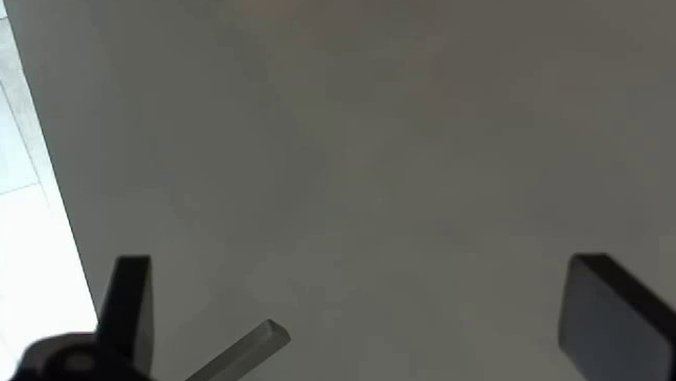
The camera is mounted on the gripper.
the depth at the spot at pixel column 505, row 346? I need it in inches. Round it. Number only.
17
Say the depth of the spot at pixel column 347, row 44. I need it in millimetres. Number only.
507
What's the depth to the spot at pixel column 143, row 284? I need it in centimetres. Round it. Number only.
14
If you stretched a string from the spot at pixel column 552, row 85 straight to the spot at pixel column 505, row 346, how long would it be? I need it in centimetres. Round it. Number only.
14
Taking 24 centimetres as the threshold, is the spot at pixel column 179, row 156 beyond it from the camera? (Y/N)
Y
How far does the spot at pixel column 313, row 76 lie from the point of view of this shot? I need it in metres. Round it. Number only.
0.52
